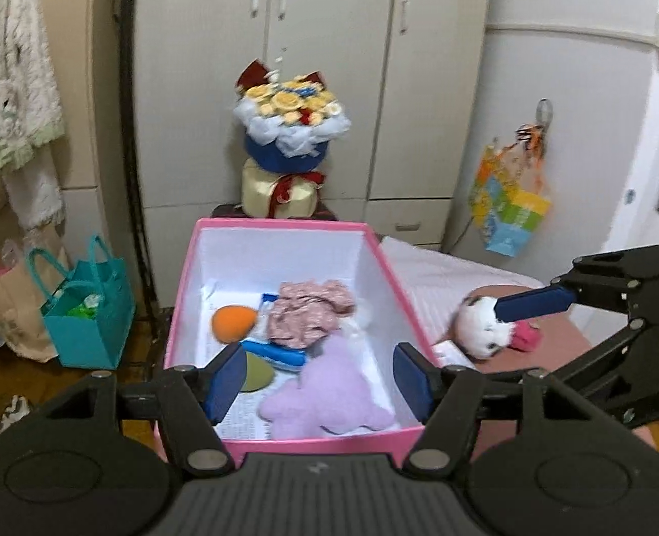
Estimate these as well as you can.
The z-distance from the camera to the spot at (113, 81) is 97 centimetres.
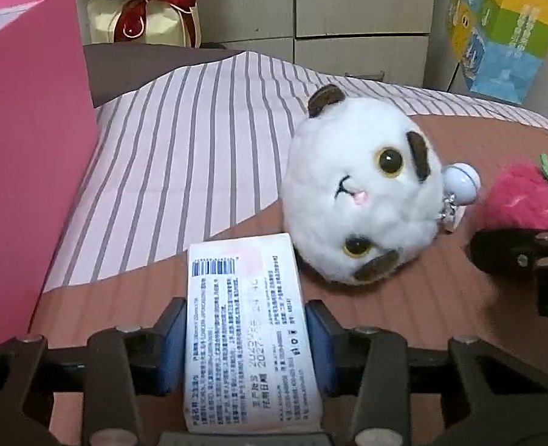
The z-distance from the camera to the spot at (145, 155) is 26 centimetres.
